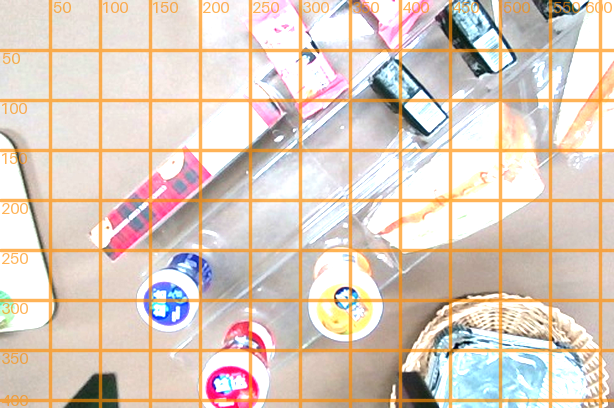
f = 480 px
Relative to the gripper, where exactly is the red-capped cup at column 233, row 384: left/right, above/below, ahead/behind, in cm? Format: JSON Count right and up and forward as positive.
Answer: {"right_cm": -3.8, "up_cm": -11.3, "forward_cm": 21.5}
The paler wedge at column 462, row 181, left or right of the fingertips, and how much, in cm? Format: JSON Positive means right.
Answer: {"right_cm": 13.0}
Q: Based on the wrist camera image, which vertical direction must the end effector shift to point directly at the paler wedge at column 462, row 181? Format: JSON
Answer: {"value": "up"}
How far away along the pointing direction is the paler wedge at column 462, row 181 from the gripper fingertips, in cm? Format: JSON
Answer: {"value_cm": 19.1}
